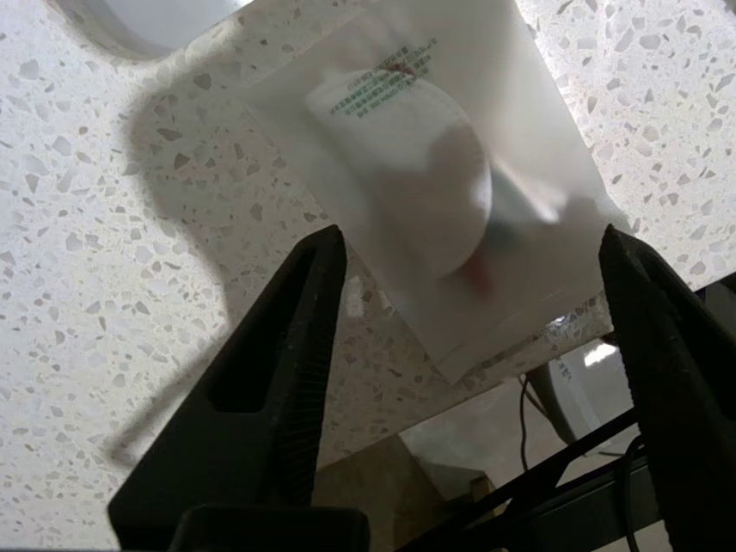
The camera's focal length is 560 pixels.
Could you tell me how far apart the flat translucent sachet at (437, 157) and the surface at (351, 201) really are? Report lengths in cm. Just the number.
2.5
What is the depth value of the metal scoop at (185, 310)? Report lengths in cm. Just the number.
not in the image
